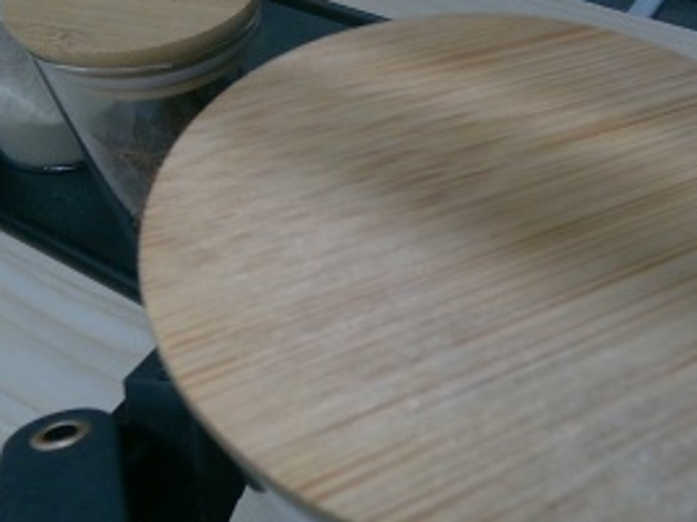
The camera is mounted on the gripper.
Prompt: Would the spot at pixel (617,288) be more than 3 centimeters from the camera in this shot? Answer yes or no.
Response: yes

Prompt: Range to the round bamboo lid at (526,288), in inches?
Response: approx. 2.4 inches

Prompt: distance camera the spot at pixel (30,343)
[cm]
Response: approx. 20.7 centimeters

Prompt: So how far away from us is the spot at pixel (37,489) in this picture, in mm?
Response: approx. 66 millimeters

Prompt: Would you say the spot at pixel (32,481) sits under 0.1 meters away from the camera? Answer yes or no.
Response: yes

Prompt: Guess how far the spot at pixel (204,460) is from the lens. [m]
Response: approx. 0.082 meters

